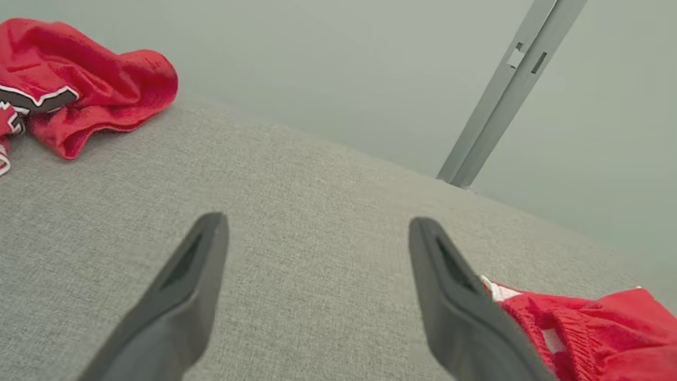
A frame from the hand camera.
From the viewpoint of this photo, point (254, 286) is 24.8 cm away.
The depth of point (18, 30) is 30.0 cm.
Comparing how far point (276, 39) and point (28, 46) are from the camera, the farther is point (276, 39).
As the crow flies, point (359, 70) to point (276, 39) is 12.6 cm.
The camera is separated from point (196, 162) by 32.6 cm.
